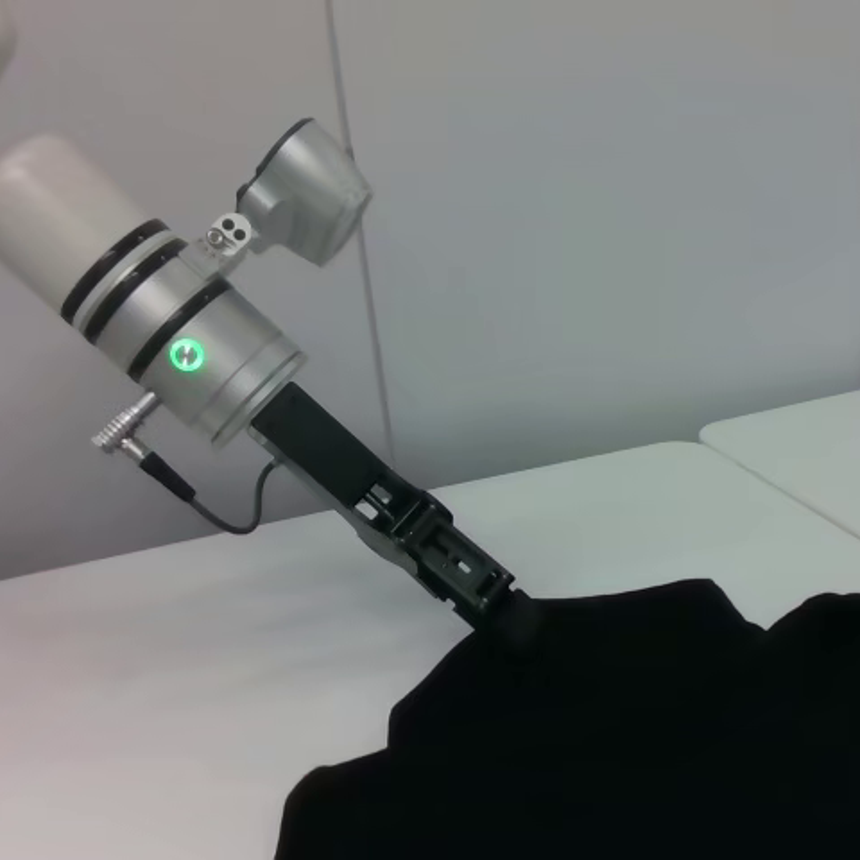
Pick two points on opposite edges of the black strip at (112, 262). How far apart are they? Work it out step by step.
Physical size ≈ 5.1 cm
Edges: (60, 315), (154, 221)
Size in the image = √((154 - 60)² + (315 - 221)²) = 133 px
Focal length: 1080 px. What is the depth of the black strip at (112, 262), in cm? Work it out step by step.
Distance from the camera = focal length · physical size / size in the image = 1080 · 5.1 / 133 = 41.4 cm
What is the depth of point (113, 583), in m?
0.646
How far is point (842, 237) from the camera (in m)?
0.861
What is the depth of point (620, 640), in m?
0.540
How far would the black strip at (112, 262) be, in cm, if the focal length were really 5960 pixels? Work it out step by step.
Distance from the camera = focal length · physical size / size in the image = 5960 · 5.1 / 133 = 228.5 cm
